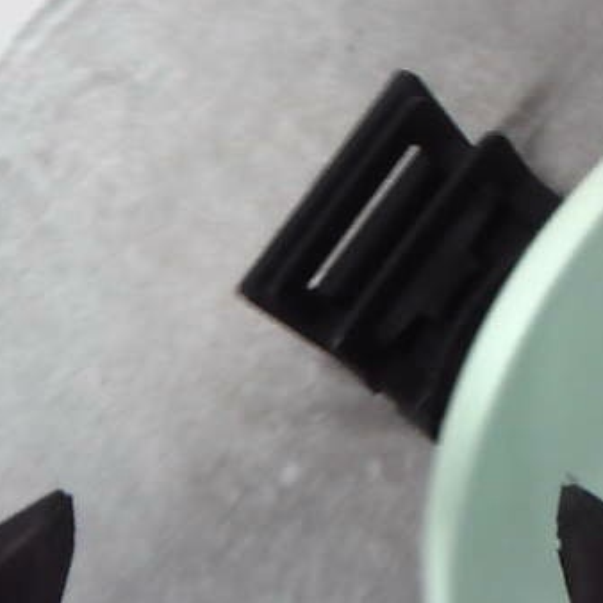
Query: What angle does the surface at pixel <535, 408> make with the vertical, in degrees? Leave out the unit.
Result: 4
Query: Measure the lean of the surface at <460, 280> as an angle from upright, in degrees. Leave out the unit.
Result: 61
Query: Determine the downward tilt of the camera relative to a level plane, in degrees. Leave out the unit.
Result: 50
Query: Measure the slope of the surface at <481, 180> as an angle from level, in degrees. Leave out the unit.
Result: 89
